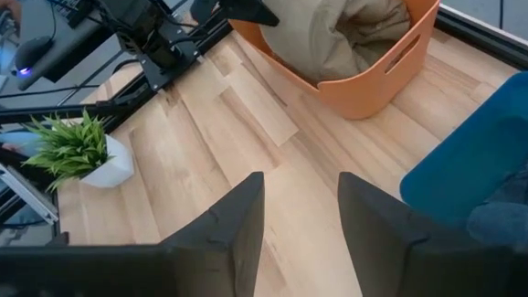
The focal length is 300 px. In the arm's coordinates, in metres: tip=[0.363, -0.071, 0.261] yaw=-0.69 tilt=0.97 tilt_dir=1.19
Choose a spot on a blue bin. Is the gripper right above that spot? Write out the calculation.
Blue bin: at (498, 146)
Where the gripper would land: (388, 270)
Gap right in the picture ≈ 0.142 m
Gap up in the picture ≈ 0.119 m
Picture right, in the arm's axes = (cos(yaw), sin(yaw)) = (cos(-0.69), sin(-0.69)) = (0.771, -0.637)
Picture up, in the arm's axes = (-sin(yaw), cos(yaw)) = (0.637, 0.771)
Move = gap right * picture right + gap up * picture up = 0.142 * (0.771, -0.637) + 0.119 * (0.637, 0.771) = (0.185, 0.001) m
New position = tip + move = (0.363, -0.071) + (0.185, 0.001) = (0.548, -0.070) m
Distance to move = sqrt(0.185^2 + 0.001^2) = 0.185 m
Lined up (within 0.02 m)? 0.185 >= 0.02, so no
